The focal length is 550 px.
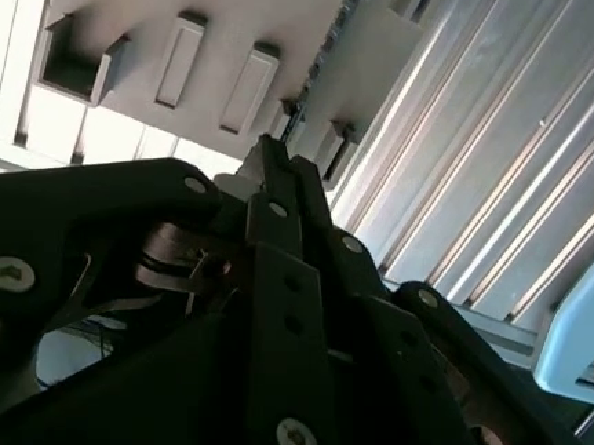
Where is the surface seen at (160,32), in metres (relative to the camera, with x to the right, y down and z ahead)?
(-0.081, -0.113, 0.316)

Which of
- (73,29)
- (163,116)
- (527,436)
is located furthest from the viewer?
(163,116)

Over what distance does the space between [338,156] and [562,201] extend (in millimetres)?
173

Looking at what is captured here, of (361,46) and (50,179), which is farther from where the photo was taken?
(361,46)

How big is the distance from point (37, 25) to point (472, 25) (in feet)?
0.857

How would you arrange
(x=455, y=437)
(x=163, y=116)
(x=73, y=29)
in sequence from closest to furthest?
(x=455, y=437)
(x=73, y=29)
(x=163, y=116)

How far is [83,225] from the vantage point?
0.089 metres

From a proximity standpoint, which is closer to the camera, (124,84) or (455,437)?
(455,437)

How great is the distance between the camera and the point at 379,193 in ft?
1.286

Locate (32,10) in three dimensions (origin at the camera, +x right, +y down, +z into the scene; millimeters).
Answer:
(-158, -127, 309)

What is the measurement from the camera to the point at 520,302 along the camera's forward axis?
45.3cm

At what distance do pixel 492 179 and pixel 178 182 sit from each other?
0.323 meters

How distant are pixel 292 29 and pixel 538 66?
15.6 centimetres

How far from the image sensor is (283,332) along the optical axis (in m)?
0.085

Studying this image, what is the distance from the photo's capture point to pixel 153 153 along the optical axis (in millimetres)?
365

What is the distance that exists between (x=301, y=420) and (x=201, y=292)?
0.153 feet

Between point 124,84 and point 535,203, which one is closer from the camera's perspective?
point 124,84

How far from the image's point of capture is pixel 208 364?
8.0 cm

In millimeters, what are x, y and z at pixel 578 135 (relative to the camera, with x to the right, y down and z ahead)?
(186, -58, 380)

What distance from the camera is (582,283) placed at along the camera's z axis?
1.332 ft

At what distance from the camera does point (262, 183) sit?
0.457 ft

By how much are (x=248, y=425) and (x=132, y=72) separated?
301 mm

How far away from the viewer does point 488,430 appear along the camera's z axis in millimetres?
110
